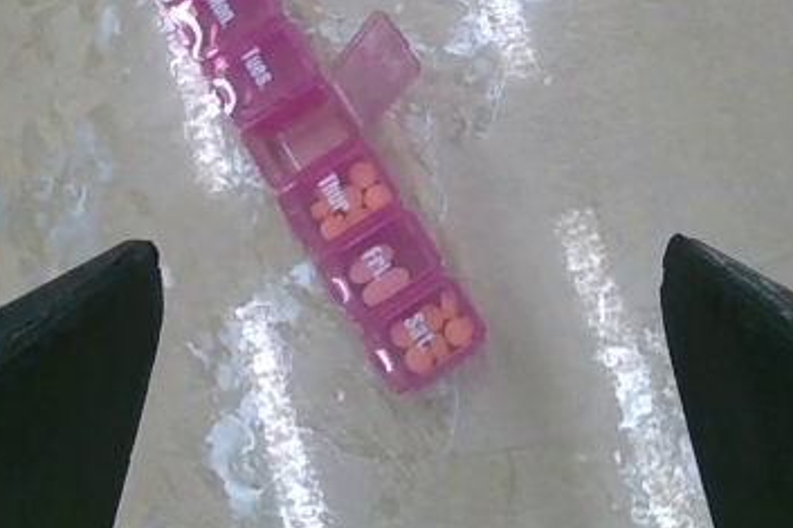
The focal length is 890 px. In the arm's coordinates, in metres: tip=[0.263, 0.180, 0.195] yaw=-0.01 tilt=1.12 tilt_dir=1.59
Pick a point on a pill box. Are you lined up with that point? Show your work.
Pill box: pixel (432, 329)
Going straight down, the gripper lands at: (449, 315)
Offset right in the image ≈ -0.006 m
Offset up in the image ≈ -0.004 m
Image right, in the arm's axes = (cos(yaw), sin(yaw)) = (cos(-0.01), sin(-0.01)) = (1.000, -0.010)
Image up, in the arm's axes = (-sin(yaw), cos(yaw)) = (0.010, 1.000)
Move = offset right × image right + offset up × image up = -0.006 × (1.000, -0.010) + (-0.004) × (0.010, 1.000) = (-0.006, -0.004) m
Target = tip + move = (0.263, 0.180) + (-0.006, -0.004) = (0.257, 0.176) m
Distance to move = √((-0.006)² + (-0.004)²) = 0.007 m
Lined up (within 0.02 m)? 0.007 < 0.02, so yes
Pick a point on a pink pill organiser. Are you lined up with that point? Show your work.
Pink pill organiser: pixel (302, 115)
Going straight down, the gripper lands at: (449, 315)
Offset right in the image ≈ -0.055 m
Offset up in the image ≈ 0.074 m
Image right, in the arm's axes = (cos(yaw), sin(yaw)) = (cos(-0.01), sin(-0.01)) = (1.000, -0.010)
Image up, in the arm's axes = (-sin(yaw), cos(yaw)) = (0.010, 1.000)
Move = offset right × image right + offset up × image up = -0.055 × (1.000, -0.010) + 0.074 × (0.010, 1.000) = (-0.054, 0.075) m
Target = tip + move = (0.263, 0.180) + (-0.054, 0.075) = (0.209, 0.255) m
Distance to move = √((-0.054)² + 0.075²) = 0.092 m
Lined up (within 0.02 m)? 0.092 ≥ 0.02, so no
